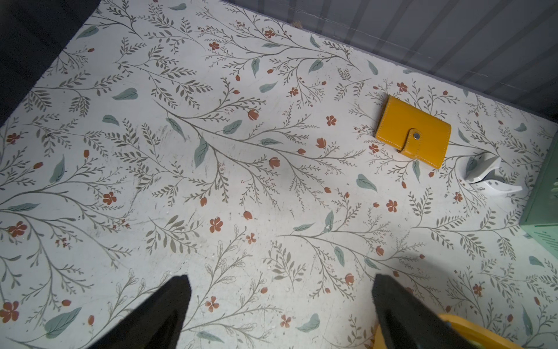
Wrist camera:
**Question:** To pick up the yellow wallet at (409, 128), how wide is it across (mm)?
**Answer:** 104 millimetres.

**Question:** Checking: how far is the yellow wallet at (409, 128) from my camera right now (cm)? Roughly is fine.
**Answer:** 29 centimetres.

